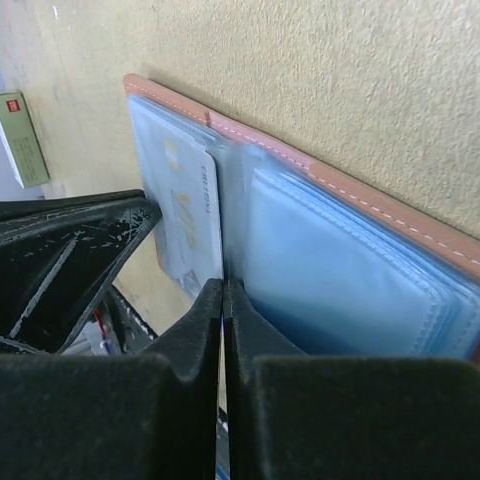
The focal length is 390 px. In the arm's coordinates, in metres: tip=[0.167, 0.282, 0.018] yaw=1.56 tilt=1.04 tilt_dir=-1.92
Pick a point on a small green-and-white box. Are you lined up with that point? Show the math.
Small green-and-white box: at (9, 109)
Going straight down, the gripper lands at: (239, 280)
Offset right in the picture ≈ -0.424 m
Offset up in the picture ≈ -0.026 m (as if seen from straight overhead; perspective puts the point's pixel above the landing spot)
Picture right, in the arm's axes = (cos(yaw), sin(yaw)) = (cos(1.56), sin(1.56)) = (0.011, 1.000)
Picture up, in the arm's axes = (-sin(yaw), cos(yaw)) = (-1.000, 0.011)
Move = offset right × picture right + offset up × picture up = -0.424 × (0.011, 1.000) + (-0.026) × (-1.000, 0.011) = (0.021, -0.424) m
Target = tip + move = (0.167, 0.282) + (0.021, -0.424) = (0.188, -0.142) m
Distance to move = √(0.021² + (-0.424)²) = 0.425 m
Lined up (within 0.02 m)? 0.425 ≥ 0.02, so no
